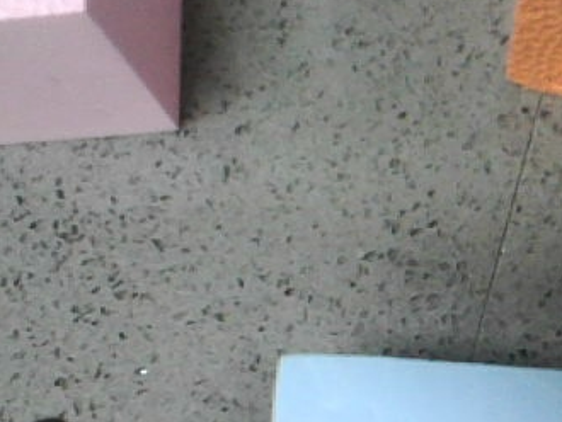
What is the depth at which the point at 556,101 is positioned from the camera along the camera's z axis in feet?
0.716

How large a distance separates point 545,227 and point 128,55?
0.110 metres

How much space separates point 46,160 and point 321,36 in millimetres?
84

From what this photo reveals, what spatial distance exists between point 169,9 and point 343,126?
0.057 meters

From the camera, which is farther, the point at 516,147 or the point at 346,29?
the point at 346,29

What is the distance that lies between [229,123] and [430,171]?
0.188 feet

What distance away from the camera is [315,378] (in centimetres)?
15.0

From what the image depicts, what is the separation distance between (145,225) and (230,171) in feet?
0.089

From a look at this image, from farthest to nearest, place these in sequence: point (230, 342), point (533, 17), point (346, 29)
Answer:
1. point (346, 29)
2. point (230, 342)
3. point (533, 17)

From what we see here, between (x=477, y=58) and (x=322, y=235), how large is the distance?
0.211 feet

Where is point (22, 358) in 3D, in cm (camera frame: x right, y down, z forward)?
(-6.7, 3.9, 22.4)

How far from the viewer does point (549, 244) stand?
8.15 inches

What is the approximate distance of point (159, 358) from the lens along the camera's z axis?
0.712 ft

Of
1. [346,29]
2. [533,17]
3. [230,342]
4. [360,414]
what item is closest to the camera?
[360,414]

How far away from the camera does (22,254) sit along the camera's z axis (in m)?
0.233

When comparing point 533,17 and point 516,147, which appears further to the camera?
point 516,147

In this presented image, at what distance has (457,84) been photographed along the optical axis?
22.5cm

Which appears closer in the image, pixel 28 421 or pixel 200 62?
pixel 28 421

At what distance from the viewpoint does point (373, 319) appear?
0.210 meters

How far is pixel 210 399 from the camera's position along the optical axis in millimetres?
211

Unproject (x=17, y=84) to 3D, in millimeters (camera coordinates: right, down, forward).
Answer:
(-63, -30, 209)

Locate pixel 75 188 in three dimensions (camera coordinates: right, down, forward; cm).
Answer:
(-5.6, -0.6, 23.7)

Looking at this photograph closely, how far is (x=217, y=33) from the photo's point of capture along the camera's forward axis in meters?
0.244
